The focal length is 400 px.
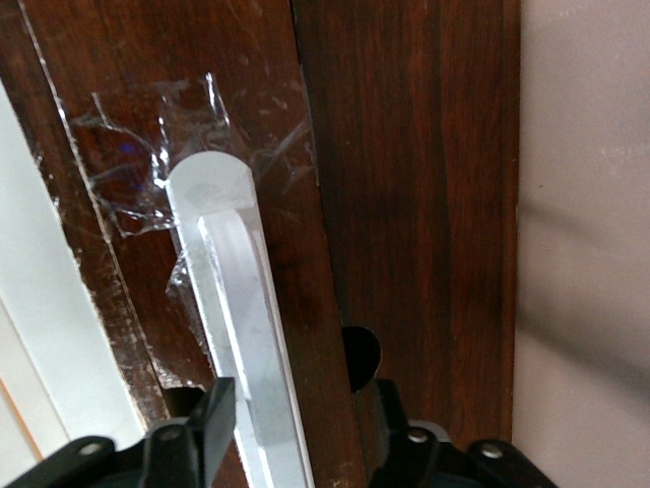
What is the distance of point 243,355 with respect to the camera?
0.459 ft

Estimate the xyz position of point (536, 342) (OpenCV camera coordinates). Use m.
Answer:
(0.131, 0.058, 0.246)

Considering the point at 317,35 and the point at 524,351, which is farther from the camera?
the point at 524,351

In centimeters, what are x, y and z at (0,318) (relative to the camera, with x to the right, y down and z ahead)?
(-12.8, 2.7, 15.4)

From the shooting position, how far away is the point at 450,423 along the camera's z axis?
0.27m

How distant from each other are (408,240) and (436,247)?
0.02m

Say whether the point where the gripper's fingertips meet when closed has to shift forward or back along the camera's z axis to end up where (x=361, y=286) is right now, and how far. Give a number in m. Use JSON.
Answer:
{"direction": "forward", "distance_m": 0.039}

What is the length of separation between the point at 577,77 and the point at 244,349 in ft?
0.60

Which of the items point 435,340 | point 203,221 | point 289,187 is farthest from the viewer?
point 435,340

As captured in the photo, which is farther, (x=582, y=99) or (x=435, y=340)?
(x=435, y=340)

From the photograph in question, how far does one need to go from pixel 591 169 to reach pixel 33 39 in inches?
8.81

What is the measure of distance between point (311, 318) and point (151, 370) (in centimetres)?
7.3

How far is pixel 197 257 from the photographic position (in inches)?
5.81

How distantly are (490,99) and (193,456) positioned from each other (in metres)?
0.20

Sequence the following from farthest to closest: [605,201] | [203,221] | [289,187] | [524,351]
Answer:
1. [524,351]
2. [605,201]
3. [289,187]
4. [203,221]

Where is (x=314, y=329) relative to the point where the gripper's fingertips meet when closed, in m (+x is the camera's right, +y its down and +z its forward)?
(0.006, -0.016, 0.017)

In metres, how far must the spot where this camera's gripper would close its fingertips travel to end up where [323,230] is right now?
0.06

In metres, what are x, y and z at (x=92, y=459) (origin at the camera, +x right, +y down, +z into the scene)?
(-0.058, 0.052, 0.097)

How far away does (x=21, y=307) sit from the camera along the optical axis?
6.09 inches

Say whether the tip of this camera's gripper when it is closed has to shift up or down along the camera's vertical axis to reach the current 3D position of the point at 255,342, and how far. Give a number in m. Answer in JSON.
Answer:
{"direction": "up", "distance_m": 0.019}

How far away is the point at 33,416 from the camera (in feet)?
0.56

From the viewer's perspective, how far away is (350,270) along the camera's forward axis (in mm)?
197

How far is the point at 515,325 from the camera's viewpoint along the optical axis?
26.0 cm

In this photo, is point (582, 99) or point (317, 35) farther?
point (582, 99)

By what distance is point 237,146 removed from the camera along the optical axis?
0.484 feet

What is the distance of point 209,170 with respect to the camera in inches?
5.51

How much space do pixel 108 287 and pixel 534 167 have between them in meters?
0.21
